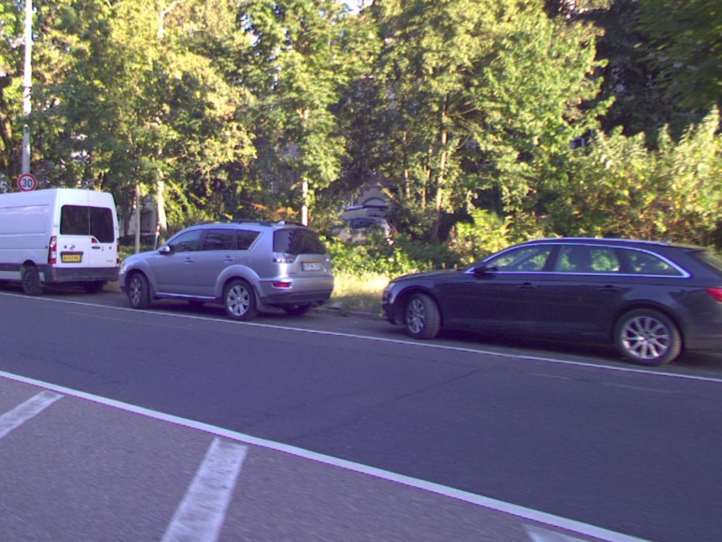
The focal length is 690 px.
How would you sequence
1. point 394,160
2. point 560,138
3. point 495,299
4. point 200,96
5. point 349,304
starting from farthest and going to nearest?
point 394,160 > point 200,96 > point 560,138 > point 349,304 > point 495,299

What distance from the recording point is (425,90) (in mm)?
21581

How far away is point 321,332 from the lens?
11.2 meters

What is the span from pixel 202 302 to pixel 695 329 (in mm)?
7331

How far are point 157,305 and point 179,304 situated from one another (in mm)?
656

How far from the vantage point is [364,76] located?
552 inches

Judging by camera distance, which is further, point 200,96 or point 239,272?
point 200,96

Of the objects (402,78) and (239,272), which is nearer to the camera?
(239,272)

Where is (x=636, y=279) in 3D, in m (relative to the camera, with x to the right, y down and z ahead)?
(3.11, 0.07, 8.85)

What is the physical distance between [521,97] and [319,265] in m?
7.36

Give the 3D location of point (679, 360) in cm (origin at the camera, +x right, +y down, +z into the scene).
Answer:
(348, 94, 872)

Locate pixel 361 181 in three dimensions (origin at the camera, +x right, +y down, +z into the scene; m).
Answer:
(-0.02, -2.89, 23.29)

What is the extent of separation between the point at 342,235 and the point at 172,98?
711 centimetres

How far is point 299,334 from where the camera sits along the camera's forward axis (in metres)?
11.0

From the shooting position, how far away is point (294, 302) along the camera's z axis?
37.6ft

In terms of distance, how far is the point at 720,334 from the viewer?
840 centimetres

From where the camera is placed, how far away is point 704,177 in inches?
551

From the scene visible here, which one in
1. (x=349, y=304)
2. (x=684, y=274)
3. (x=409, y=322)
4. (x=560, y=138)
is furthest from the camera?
(x=560, y=138)

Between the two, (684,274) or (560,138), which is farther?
(560,138)

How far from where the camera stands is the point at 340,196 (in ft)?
77.3

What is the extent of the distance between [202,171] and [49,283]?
10040 mm

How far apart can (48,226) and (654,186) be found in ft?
40.9

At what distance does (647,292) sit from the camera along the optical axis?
343 inches
